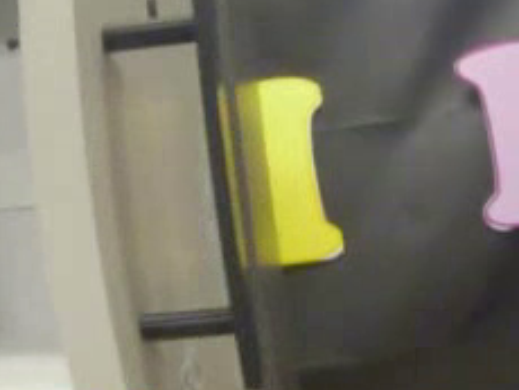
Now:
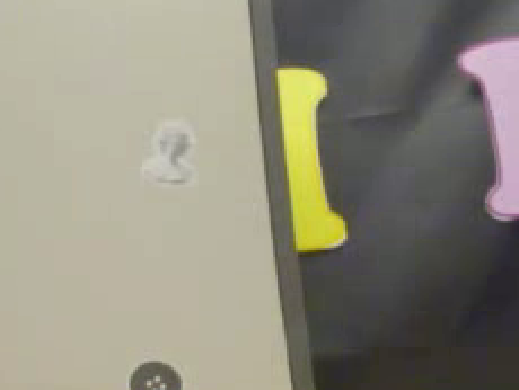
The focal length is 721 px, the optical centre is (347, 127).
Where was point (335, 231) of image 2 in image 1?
[330, 242]
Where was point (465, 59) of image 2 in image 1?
[463, 65]
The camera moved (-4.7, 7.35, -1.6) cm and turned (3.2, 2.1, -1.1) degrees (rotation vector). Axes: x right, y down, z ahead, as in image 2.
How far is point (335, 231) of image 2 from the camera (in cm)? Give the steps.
Same point in image 1: (330, 242)
Lens distortion: too large to triangulate
Estimated depth ≈ 106.8 cm
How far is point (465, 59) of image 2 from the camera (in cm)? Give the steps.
Same point in image 1: (463, 65)
Lens distortion: too large to triangulate
Estimated depth ≈ 110.0 cm
